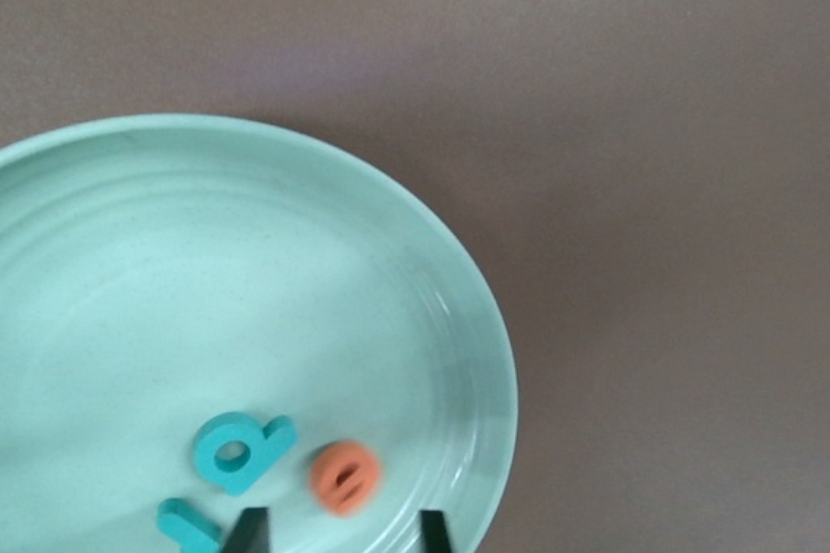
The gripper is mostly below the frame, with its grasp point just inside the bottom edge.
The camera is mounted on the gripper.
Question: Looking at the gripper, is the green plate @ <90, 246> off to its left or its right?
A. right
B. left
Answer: B

